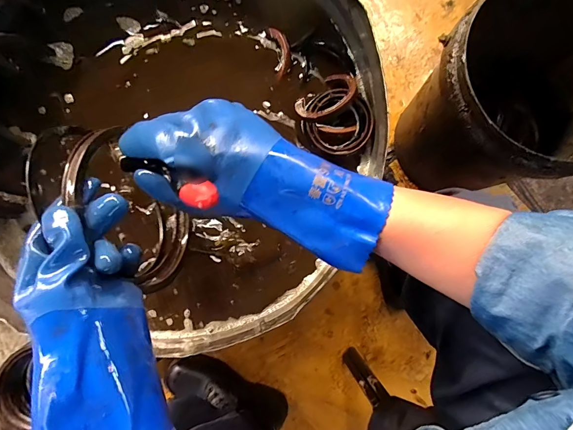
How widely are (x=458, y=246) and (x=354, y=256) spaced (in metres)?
0.079

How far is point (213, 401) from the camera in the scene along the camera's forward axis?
634mm

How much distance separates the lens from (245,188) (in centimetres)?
27.6

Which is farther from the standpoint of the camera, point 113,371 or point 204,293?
point 204,293

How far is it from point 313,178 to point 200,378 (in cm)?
55.7

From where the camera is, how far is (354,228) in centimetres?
27.5

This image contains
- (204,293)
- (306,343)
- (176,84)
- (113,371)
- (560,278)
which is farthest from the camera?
(306,343)

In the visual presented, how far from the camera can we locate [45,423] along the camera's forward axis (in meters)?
0.229

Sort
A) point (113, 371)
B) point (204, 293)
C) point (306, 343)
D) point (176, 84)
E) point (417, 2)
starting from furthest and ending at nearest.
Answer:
point (417, 2) → point (306, 343) → point (176, 84) → point (204, 293) → point (113, 371)

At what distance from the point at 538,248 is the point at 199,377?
0.625 m

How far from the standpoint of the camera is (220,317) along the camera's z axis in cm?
44.3

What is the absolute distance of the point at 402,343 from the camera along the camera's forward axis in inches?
28.58

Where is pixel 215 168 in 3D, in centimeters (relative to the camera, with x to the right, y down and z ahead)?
(-5.5, -3.6, 26.8)

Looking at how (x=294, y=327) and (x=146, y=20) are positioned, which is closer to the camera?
(x=146, y=20)

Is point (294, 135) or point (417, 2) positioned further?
point (417, 2)

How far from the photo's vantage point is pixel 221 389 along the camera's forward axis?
2.155 ft

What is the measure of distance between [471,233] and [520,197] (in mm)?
596

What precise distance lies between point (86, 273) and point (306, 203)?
18.8cm

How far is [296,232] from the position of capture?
0.283m

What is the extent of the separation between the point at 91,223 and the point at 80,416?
0.473 ft

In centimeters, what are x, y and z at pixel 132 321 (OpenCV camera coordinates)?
(-12.4, 8.6, 28.2)

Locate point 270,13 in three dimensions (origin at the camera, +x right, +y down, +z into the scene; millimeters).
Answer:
(-23, -293, 502)

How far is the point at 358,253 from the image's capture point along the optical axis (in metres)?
0.279
